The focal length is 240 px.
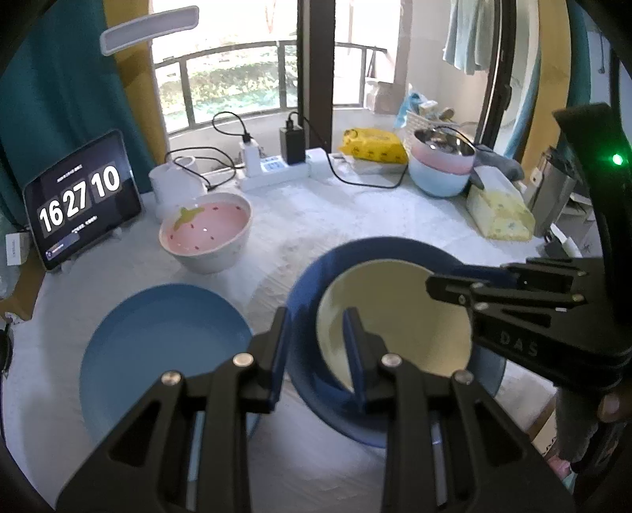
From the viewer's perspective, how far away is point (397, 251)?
0.675 feet

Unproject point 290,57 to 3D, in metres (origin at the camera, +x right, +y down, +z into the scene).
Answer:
(-0.190, -1.554, 1.429)

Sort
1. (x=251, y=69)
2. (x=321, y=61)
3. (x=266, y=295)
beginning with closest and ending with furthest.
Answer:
1. (x=266, y=295)
2. (x=321, y=61)
3. (x=251, y=69)

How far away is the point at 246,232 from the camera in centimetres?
25.9

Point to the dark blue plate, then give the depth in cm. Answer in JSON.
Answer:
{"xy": [312, 300], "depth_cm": 18.6}

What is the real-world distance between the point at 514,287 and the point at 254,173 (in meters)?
0.400

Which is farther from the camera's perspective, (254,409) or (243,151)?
(243,151)

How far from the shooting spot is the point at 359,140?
0.429 meters

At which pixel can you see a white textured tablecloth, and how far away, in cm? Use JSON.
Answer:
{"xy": [316, 221], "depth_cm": 35.2}

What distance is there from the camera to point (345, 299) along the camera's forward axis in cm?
19.0

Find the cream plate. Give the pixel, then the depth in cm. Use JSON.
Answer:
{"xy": [395, 316], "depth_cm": 19.8}

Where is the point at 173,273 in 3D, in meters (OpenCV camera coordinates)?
(-0.184, 0.024, 0.278)

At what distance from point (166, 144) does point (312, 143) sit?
35.3 cm

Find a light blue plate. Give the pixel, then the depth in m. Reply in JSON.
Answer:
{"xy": [158, 339], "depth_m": 0.202}

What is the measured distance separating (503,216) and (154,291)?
0.492 m

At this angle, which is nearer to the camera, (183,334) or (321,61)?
(183,334)

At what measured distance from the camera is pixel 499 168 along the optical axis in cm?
38.7

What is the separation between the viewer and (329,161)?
1.466ft

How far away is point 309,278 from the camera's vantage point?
18.2 cm

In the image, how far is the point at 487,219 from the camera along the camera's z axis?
314 mm

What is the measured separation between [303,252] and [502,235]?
0.328m
